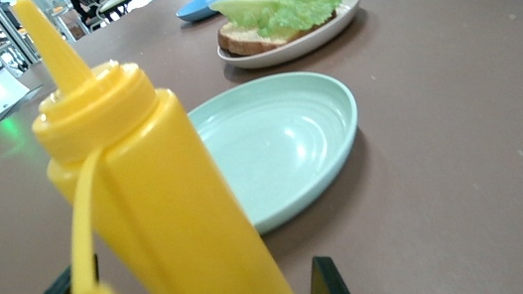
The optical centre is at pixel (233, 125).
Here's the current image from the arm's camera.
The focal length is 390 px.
Starting at the gripper's fingertips, how far do you go along each camera axis (x right, y up, z backward) to get to the lettuce? Answer in centimetres as x, y, z. (6.8, 19.3, -30.0)
Suppose the fingertips of the gripper sit at the origin. Along the camera axes, x right, y up, z backward, where is the yellow squeeze bottle, in centimetres? (-0.9, 3.4, 4.9)
